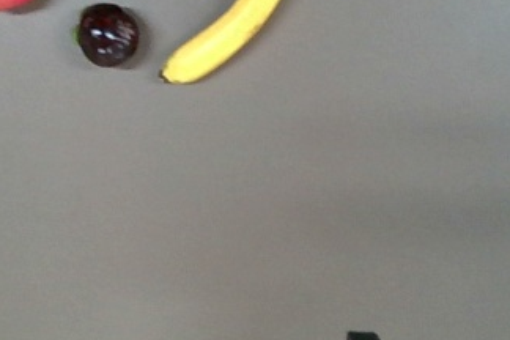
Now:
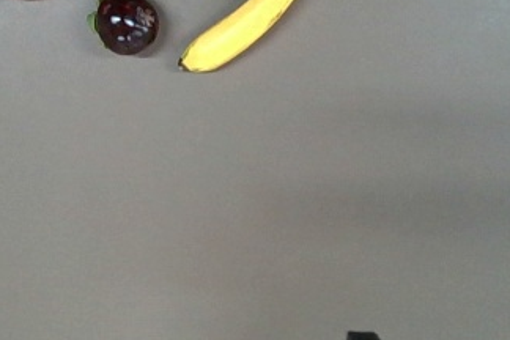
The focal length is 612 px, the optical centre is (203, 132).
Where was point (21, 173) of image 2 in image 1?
[7, 184]
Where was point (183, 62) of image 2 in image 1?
[163, 74]
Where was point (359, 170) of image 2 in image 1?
[340, 180]
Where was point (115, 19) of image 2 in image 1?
[96, 32]
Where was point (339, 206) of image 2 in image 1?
[320, 216]
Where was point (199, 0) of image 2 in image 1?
[179, 13]
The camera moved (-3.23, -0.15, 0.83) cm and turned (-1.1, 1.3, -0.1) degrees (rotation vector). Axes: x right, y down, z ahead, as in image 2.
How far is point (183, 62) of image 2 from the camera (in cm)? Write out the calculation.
In image 1: (163, 74)
Lens distortion: small
Corrected for the turn = (163, 74) rotated by (1.1, -1.3, 0.1) degrees = (149, 62)
Parallax in x = 149 - 183 = -34 px
Pixels from centre = 149 - 203 = -54 px
Depth = (focal length * move right - pixels from centre * move ahead) / parallax = (612 * (-3.23) - (-54) * 0.83) / (-34) = (-1976.76 - (-44.82)) / (-34) = -1931.94 / (-34) = 56.8 cm
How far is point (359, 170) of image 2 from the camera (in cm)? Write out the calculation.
In image 1: (340, 180)
Lens distortion: small
Corrected for the turn = (340, 180) rotated by (1.1, -1.3, 0.1) degrees = (325, 168)
Parallax in x = 325 - 359 = -34 px
Pixels from centre = 325 - 203 = 122 px
Depth = (focal length * move right - pixels from centre * move ahead) / parallax = (612 * (-3.23) - 122 * 0.83) / (-34) = (-1976.76 - 101.26) / (-34) = -2078.02 / (-34) = 61.1 cm
